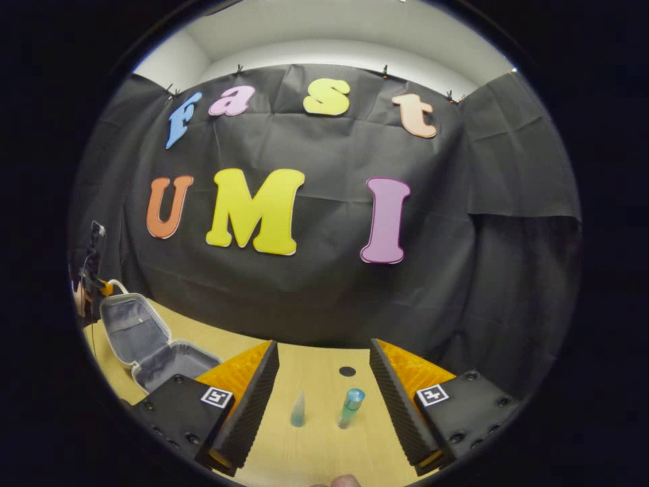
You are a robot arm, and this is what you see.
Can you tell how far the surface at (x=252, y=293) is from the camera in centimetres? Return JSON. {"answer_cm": 71.7}
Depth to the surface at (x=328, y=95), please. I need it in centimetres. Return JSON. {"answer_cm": 71.8}
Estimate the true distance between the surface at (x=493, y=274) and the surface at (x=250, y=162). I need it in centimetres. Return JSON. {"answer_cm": 111.2}
